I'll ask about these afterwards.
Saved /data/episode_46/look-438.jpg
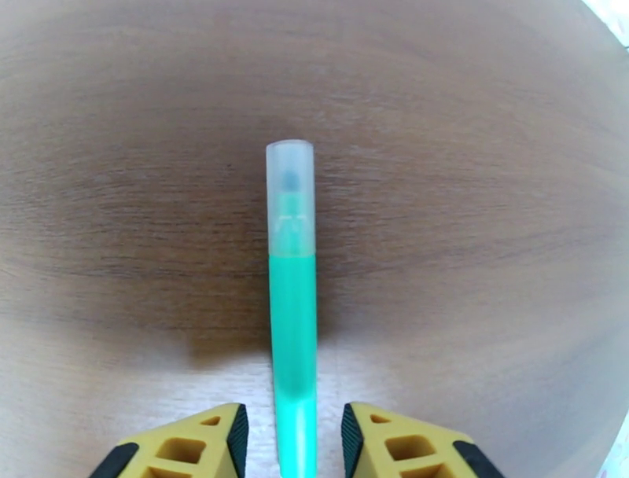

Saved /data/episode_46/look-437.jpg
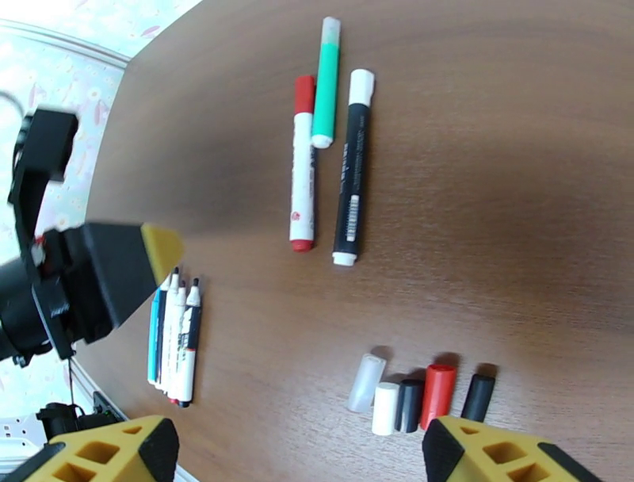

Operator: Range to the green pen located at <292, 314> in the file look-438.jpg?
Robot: Roughly 10.2 cm
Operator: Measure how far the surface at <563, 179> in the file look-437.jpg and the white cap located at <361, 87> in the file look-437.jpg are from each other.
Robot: Roughly 15.1 cm
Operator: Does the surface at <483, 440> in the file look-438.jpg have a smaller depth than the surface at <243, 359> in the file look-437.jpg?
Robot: Yes
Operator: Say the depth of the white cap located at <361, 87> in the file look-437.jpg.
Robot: Roughly 21.2 cm
